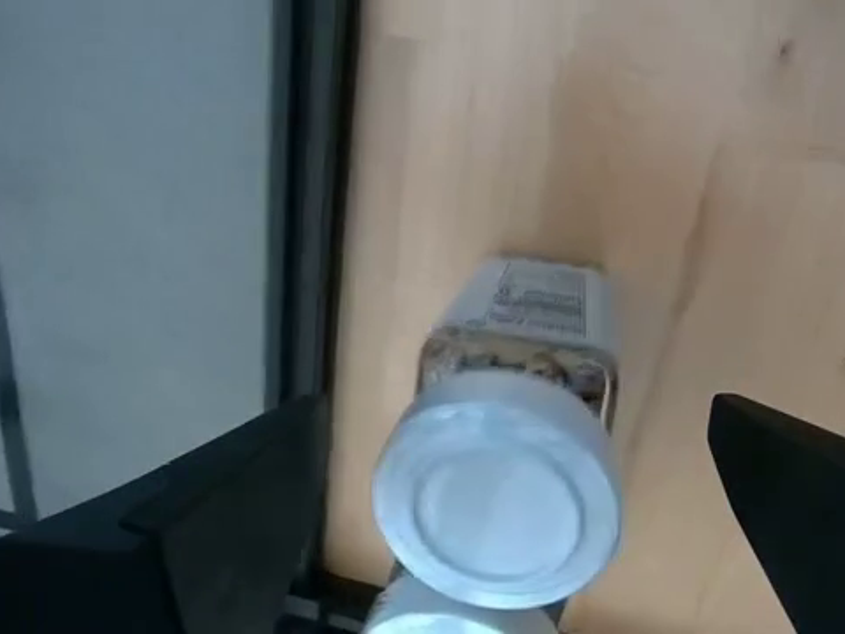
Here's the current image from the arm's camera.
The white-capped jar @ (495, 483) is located 0.018 m from the end effector's fingertips.
